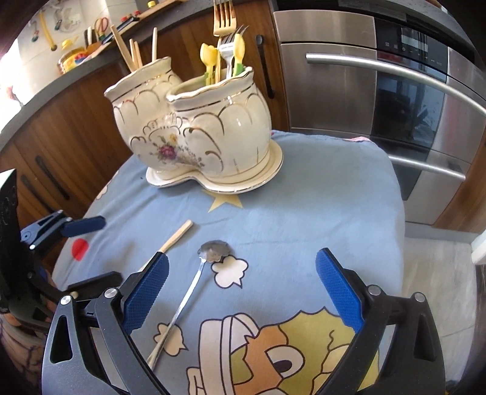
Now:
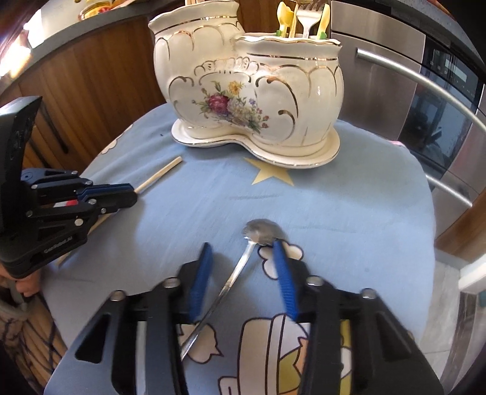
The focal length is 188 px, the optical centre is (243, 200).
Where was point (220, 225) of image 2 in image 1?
[183, 249]
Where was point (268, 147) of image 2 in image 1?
[214, 179]
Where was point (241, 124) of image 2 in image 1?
[191, 164]
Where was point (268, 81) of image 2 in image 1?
[190, 131]
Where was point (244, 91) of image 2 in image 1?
[179, 141]
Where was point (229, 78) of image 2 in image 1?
[168, 132]
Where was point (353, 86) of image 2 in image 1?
[313, 91]
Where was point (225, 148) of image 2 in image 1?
[188, 184]
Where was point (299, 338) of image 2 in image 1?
[245, 336]
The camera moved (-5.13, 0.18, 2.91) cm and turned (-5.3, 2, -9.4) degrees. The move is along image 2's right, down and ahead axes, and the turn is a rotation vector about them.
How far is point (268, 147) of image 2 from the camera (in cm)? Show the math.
Same point in image 1: (214, 179)
Lens distortion: small
Corrected for the turn = (214, 179) rotated by (5.3, -2, 9.4) degrees = (212, 156)
Parallax in x = 212 - 268 = -56 px
Pixels from centre = 212 - 243 = -31 px
Depth = (focal length * move right - pixels from centre * move ahead) / parallax = (188 * (-5.13) - (-31) * 2.91) / (-56) = (-964.44 - (-90.21)) / (-56) = -874.23 / (-56) = 15.6 cm
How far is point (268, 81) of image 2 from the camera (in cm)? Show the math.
Same point in image 1: (190, 131)
Lens distortion: too large to triangulate
Depth by eye ~ 9.9 cm
